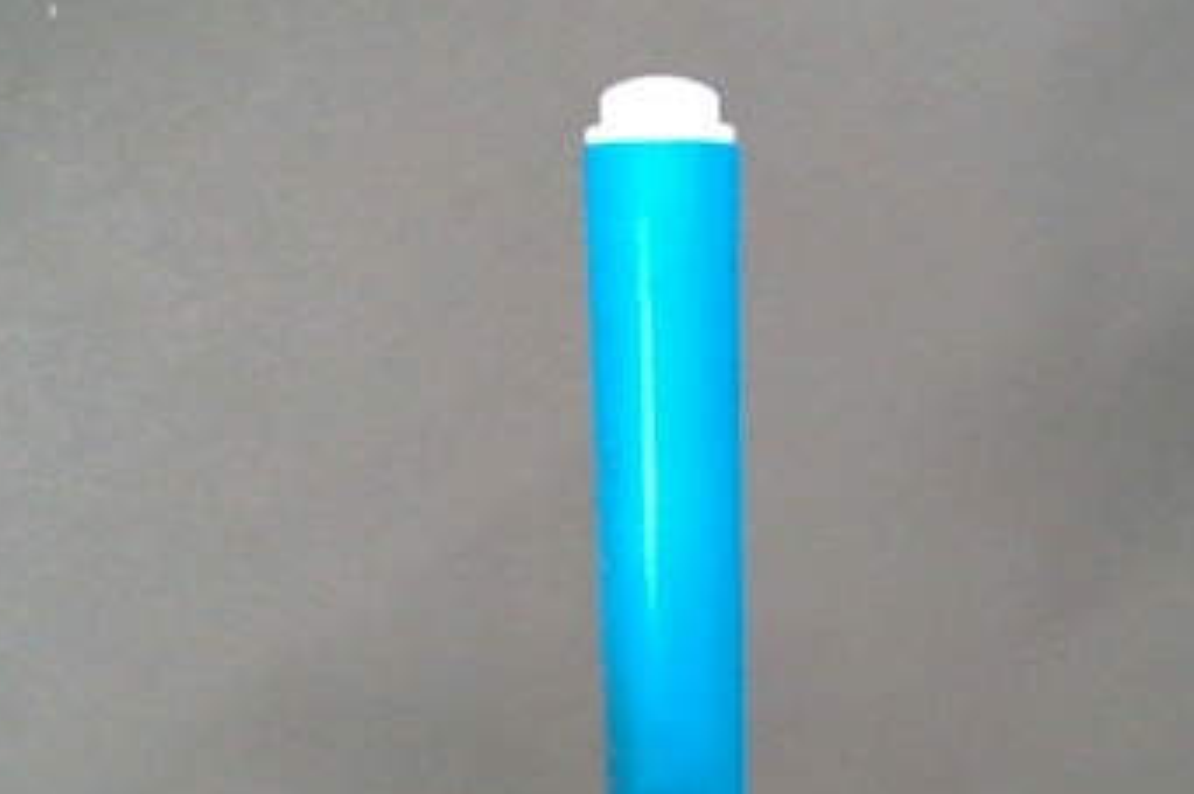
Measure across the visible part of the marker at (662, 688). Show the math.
Real span ≈ 1.4 cm
Endpoints: (605, 689), (738, 688)
Span in the image = √((738 − 605)² + (689 − 688)²) = 133 px
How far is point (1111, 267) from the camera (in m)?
0.330
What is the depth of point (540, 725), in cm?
34.5
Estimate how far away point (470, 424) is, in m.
0.327
